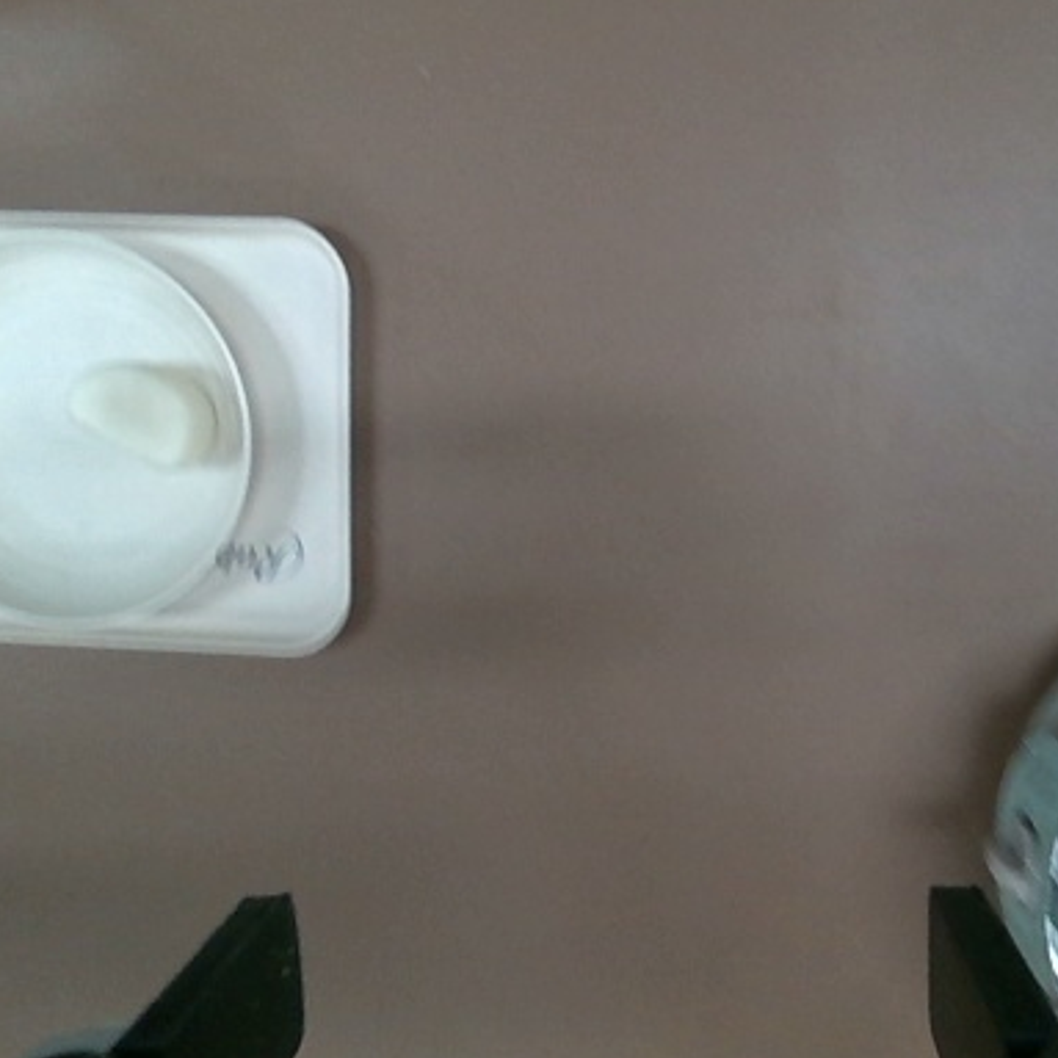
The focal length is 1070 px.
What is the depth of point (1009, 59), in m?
0.508
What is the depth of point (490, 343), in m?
0.542
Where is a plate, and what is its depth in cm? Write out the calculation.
Location: (56, 523)
Edge pixels: (60, 233), (60, 617)
Size in the image = 617 - 233 = 384 px
True size ≈ 20.2 cm
Distance from the camera = focal length * true size / size in the image = 1070 * 20.2 / 384 = 56.3 cm
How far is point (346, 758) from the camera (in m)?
0.576
